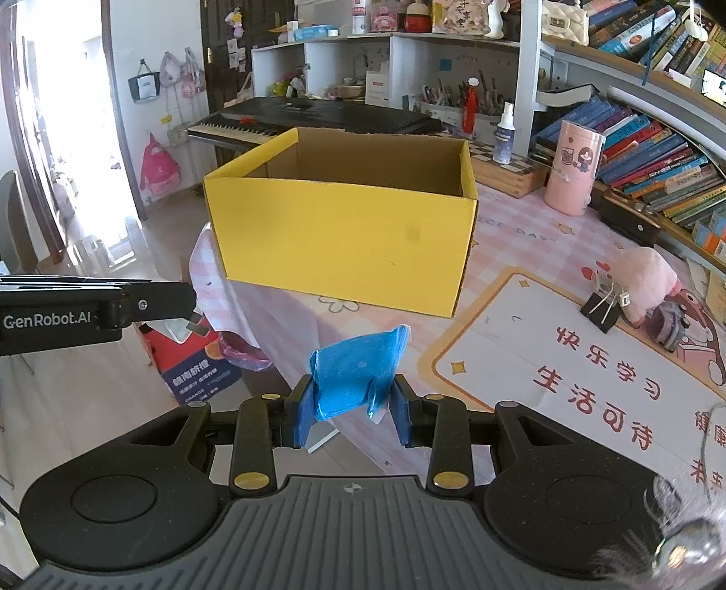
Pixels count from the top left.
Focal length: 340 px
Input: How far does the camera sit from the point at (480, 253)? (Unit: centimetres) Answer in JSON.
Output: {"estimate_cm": 39.5}
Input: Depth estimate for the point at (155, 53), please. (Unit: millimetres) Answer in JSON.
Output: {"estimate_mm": 1606}
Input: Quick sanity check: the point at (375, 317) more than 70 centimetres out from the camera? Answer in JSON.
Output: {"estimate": false}
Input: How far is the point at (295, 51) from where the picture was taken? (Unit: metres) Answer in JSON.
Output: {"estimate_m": 1.222}
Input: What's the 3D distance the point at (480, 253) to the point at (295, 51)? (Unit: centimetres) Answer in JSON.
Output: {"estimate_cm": 141.9}
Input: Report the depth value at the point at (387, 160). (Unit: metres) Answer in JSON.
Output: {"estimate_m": 0.427}
